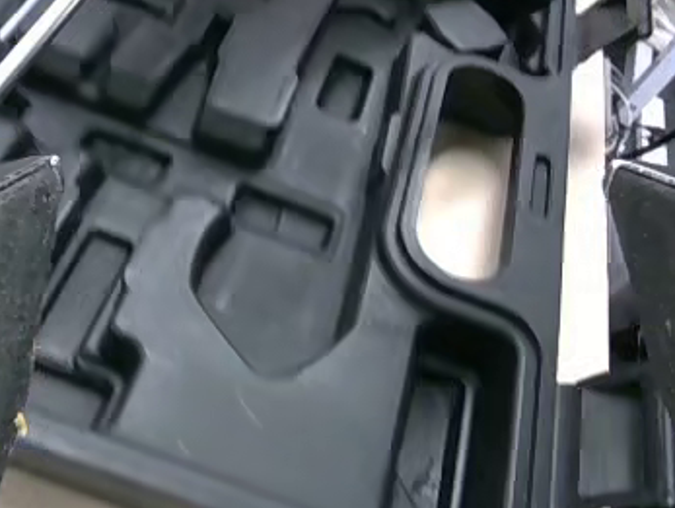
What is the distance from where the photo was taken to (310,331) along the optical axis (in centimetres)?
19.4

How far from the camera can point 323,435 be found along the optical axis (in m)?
0.17

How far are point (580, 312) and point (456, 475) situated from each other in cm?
7.9

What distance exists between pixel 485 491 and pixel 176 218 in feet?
0.32

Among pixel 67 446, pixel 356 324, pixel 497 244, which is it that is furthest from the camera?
pixel 497 244

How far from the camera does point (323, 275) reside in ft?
0.67

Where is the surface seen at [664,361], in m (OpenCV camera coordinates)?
(0.037, 0.012, 0.090)

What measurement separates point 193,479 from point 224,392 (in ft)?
0.07

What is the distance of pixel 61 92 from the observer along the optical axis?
20.9 centimetres

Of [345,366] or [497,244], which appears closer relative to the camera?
[345,366]

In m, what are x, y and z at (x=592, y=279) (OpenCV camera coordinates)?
(0.080, 0.008, 0.245)

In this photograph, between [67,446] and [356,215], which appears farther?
[356,215]

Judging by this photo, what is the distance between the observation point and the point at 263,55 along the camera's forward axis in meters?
0.23

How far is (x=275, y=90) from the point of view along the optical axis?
0.717 ft

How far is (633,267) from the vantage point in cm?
9.8

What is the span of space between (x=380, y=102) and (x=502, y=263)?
0.250 ft

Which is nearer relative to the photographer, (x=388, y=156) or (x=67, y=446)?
(x=67, y=446)

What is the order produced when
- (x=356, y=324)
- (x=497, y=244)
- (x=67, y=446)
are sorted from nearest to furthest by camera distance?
(x=67, y=446), (x=356, y=324), (x=497, y=244)

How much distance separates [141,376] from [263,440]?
29 mm

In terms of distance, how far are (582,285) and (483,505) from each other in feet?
0.31

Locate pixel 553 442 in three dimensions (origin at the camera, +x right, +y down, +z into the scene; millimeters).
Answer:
(47, 41, 171)

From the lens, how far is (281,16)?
23.9 centimetres

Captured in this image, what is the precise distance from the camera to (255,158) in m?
0.21
